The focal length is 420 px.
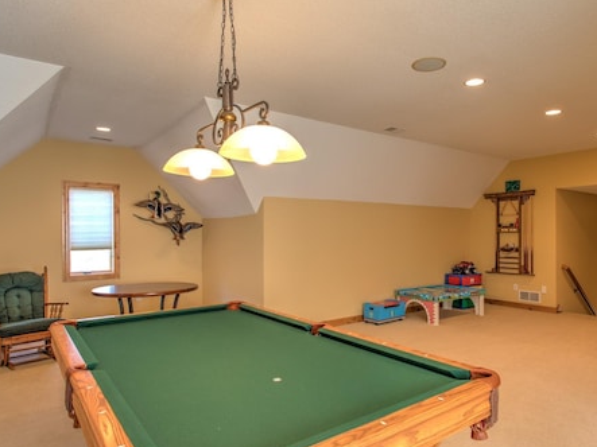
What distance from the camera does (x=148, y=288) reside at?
5.07m

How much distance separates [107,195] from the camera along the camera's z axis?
6.50m

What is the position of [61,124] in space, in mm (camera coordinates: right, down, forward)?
(-2710, -1135, 5250)

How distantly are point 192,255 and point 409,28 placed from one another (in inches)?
208

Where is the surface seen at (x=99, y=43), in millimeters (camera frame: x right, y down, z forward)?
(-1345, -1223, 3094)

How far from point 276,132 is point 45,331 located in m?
3.80

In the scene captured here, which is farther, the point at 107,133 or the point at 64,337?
the point at 107,133

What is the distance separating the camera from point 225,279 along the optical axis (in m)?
6.38

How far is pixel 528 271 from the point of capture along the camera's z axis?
6838 millimetres

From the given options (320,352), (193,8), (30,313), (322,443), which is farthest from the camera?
(30,313)

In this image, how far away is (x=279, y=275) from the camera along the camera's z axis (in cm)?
563

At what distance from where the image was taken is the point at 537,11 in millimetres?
2425

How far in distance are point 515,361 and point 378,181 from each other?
122 inches

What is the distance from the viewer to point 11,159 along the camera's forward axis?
570 centimetres

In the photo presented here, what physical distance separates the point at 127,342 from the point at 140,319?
0.61 metres

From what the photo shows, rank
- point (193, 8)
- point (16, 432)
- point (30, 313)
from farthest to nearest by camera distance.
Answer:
point (30, 313), point (16, 432), point (193, 8)

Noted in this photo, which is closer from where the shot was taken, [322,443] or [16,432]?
[322,443]

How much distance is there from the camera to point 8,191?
5.86 meters

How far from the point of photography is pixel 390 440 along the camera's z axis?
4.01 feet

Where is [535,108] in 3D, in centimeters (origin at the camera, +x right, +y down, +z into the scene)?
(248, -120, 424)

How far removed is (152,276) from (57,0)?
4.74 m

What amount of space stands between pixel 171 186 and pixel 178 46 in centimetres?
398

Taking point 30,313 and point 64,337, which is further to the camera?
point 30,313
